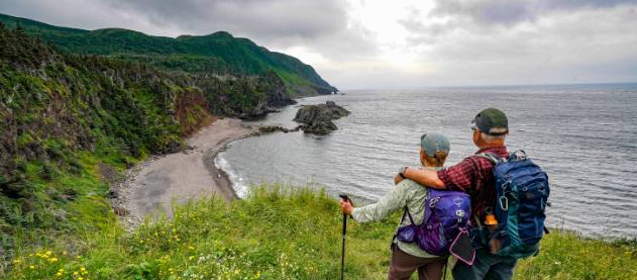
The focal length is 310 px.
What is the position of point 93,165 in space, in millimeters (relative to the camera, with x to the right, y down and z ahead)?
(-23533, 2641, 32640)

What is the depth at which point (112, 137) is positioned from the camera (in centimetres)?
4070

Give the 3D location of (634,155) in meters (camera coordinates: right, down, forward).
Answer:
(43.00, 2.06, 42.12)

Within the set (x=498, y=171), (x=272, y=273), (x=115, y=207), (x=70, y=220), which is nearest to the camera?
(x=498, y=171)

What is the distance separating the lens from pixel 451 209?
3.16m

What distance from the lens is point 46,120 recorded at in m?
30.3

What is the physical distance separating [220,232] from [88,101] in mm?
45733

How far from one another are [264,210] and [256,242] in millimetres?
2979

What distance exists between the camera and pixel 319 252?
6695mm

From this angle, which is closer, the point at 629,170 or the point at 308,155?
the point at 629,170

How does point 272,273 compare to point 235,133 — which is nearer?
point 272,273

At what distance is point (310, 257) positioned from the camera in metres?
6.24

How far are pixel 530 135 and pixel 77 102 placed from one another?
75.5 meters

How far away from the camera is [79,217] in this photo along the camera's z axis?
2023 centimetres

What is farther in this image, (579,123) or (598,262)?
(579,123)

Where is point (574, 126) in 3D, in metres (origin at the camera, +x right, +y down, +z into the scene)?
(57.54, -2.94, 69.54)

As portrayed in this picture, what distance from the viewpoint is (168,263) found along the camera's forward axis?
492 cm

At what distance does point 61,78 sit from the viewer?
37.8 m

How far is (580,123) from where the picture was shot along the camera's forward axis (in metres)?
73.3

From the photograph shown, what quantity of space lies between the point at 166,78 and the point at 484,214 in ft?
269

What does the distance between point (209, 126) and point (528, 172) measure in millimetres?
76017

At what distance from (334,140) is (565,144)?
4007 cm

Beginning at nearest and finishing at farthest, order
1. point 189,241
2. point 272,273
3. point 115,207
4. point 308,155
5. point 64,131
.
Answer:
1. point 272,273
2. point 189,241
3. point 115,207
4. point 64,131
5. point 308,155
